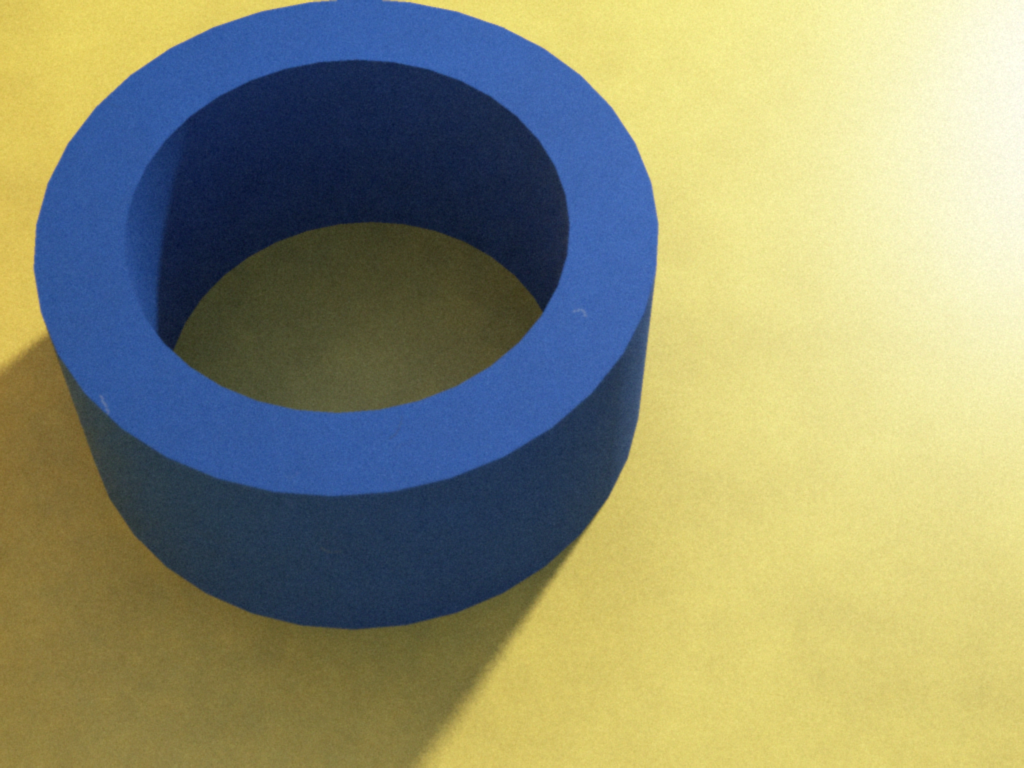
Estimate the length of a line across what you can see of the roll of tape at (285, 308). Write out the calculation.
Real size ~ 10.3 cm
Edges: (37, 289), (647, 336)
Size in the image = sqrt((647 - 37)**2 + (336 - 289)**2) = 612 px
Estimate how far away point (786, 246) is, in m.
0.376
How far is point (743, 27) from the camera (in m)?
0.408
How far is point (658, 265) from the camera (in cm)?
37.3
